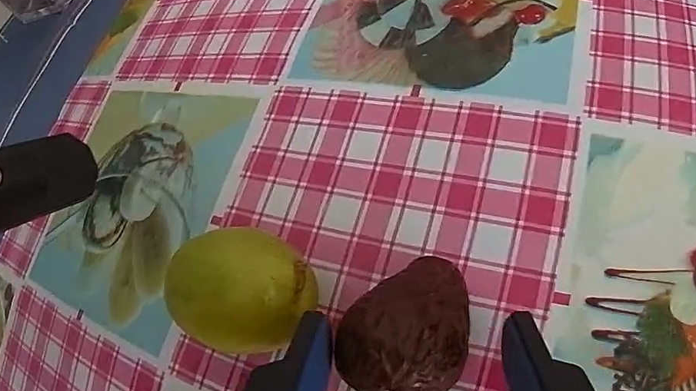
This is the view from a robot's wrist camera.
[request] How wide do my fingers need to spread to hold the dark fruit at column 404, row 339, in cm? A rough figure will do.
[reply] I'd say 4 cm.
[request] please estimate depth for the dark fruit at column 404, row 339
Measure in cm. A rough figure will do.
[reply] About 11 cm from the camera.
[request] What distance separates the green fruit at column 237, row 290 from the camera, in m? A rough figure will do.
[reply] 0.12 m.
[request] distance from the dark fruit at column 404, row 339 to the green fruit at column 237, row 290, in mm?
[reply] Around 49 mm.
